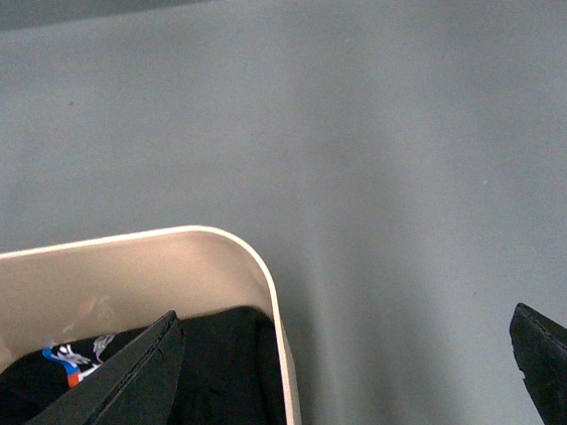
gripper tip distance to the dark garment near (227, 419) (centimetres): 24.7
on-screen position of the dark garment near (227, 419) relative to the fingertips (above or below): below
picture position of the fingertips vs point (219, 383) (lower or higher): higher
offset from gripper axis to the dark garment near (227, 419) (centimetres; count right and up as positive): (-6.7, -20.9)
